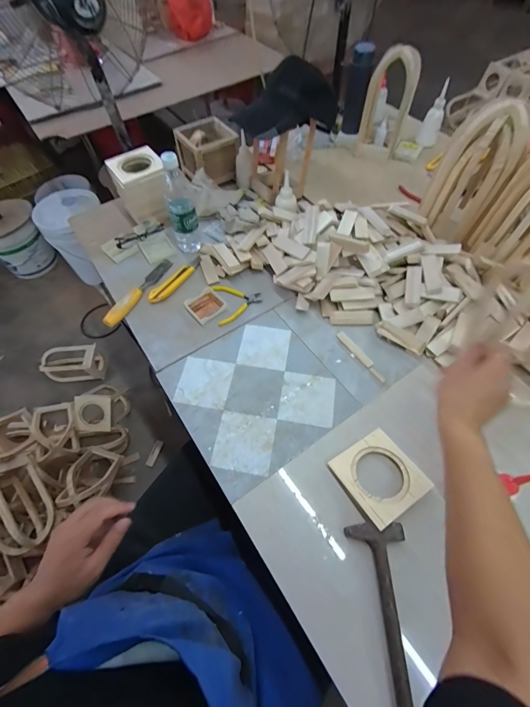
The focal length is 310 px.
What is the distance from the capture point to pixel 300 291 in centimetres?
72.2

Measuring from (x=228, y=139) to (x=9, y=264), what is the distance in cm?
144.6

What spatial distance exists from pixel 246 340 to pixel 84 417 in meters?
0.835

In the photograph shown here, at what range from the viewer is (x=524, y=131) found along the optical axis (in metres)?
0.590

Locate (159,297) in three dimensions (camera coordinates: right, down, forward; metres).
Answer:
(-0.250, -0.132, 0.739)

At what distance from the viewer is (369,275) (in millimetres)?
722

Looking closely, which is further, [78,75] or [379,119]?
[78,75]

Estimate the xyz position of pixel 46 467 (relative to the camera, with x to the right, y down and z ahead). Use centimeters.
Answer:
(-79.0, 41.3, 113.4)

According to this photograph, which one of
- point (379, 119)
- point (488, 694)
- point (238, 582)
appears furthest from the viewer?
point (379, 119)

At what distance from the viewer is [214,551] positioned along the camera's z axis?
1.885ft

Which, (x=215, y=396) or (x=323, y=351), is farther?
(x=323, y=351)

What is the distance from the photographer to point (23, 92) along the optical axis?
4.667 feet

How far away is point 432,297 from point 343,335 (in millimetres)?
204

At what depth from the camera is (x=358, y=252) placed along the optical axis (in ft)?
2.331

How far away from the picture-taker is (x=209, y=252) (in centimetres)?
80.3

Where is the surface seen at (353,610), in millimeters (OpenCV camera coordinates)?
(123, 356, 434)

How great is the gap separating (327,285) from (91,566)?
640 mm

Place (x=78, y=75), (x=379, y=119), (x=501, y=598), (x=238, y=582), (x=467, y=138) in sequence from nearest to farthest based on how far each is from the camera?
(x=501, y=598)
(x=238, y=582)
(x=467, y=138)
(x=379, y=119)
(x=78, y=75)

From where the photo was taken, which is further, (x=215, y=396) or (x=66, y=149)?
(x=66, y=149)

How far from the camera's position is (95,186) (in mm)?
1691

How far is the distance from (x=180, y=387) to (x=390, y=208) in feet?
2.125

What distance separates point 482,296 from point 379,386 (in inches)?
11.44

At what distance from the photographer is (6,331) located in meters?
1.530
